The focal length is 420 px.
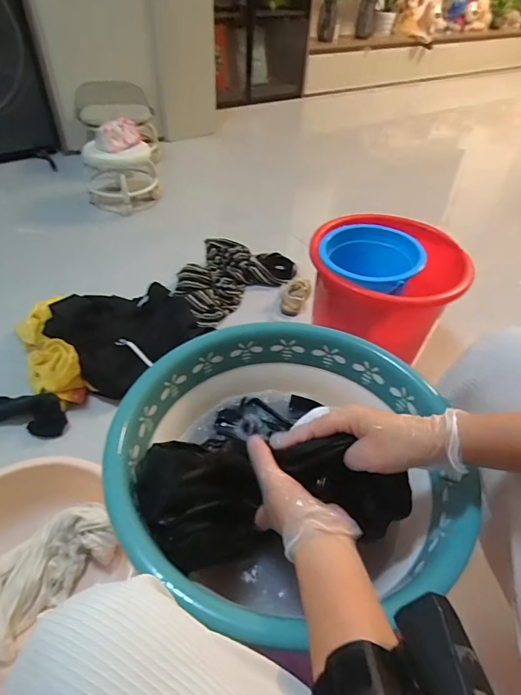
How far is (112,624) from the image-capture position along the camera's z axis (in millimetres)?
259

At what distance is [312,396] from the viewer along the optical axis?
615 mm

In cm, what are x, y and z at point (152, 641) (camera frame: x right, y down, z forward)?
(-6.7, 18.4, 25.8)

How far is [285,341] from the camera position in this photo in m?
0.578

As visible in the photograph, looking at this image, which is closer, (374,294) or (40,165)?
(374,294)

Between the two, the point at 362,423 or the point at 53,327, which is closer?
the point at 362,423

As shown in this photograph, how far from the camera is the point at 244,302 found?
122.2cm

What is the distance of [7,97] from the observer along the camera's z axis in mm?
1769

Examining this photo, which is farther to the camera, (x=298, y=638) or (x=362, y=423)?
(x=362, y=423)

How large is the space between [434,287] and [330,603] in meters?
0.895

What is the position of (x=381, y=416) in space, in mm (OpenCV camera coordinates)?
(114, 65, 398)

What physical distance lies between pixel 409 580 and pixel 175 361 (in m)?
0.342

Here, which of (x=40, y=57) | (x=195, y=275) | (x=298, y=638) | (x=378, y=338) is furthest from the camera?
(x=40, y=57)

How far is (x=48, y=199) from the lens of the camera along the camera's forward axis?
5.311ft

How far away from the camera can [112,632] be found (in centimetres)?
25.6

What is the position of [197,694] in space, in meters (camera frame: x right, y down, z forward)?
(-0.037, 0.203, 0.242)

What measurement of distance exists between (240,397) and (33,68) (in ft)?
6.227

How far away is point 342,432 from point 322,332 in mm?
198

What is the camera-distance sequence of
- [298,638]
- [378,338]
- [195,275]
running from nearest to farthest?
1. [298,638]
2. [378,338]
3. [195,275]

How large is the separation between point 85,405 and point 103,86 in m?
1.436

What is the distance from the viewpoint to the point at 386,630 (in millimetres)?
276

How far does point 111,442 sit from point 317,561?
0.778 feet

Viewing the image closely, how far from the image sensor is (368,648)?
0.257 m
